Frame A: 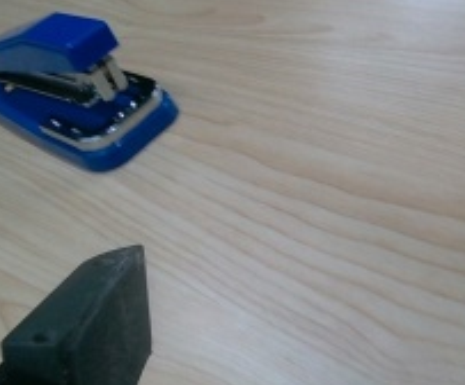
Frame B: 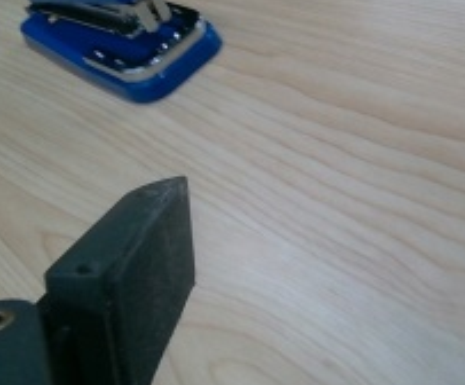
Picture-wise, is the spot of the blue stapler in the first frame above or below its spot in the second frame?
below
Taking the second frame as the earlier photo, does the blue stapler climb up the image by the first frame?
no
